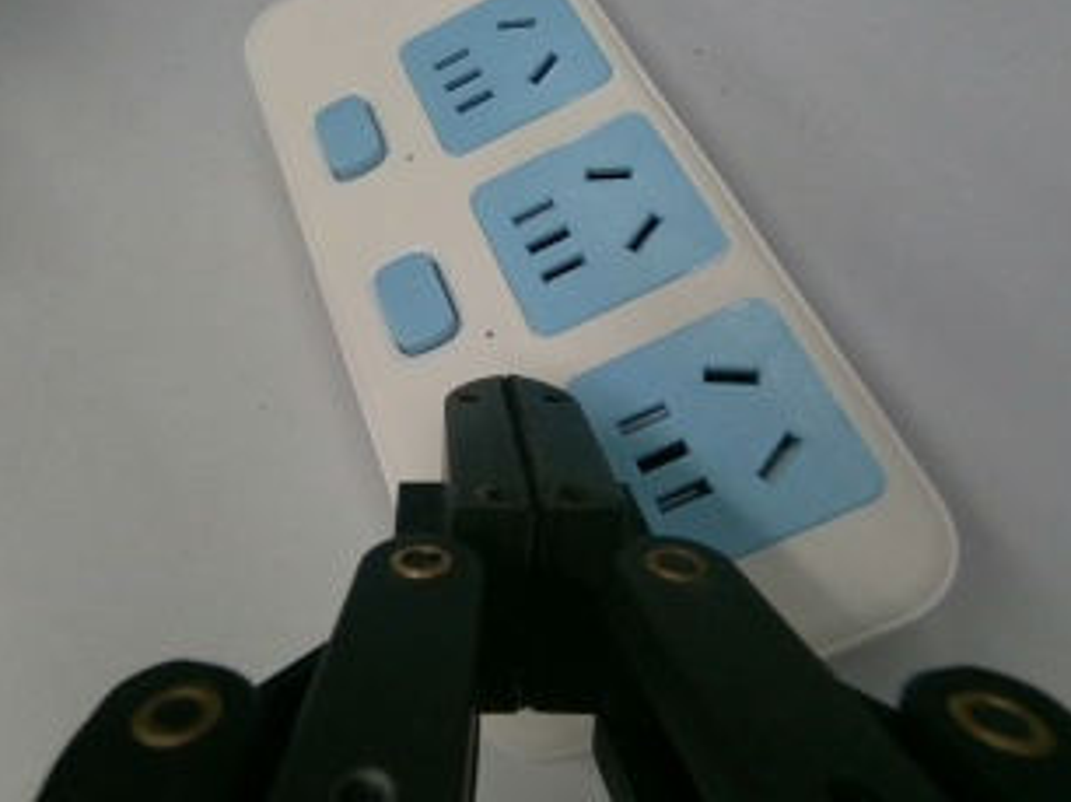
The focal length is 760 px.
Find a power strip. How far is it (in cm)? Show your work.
Location: (537, 246)
Opposite edges: (384, 457), (740, 210)
Size in pixels = √((740 - 384)² + (457 - 210)²) = 433 px
Real size ≈ 7.0 cm
Depth = focal length · real size / size in pixels = 760 · 7.0 / 433 = 12.3 cm
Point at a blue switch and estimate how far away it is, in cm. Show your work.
Location: (414, 295)
Opposite edges: (387, 315), (446, 292)
Size in pixels = √((446 - 387)² + (315 - 292)²) = 63 px
Real size ≈ 1.1 cm
Depth = focal length · real size / size in pixels = 760 · 1.1 / 63 = 13.3 cm
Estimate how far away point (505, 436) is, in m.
0.085
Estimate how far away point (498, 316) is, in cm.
12.8
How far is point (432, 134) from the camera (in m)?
0.146
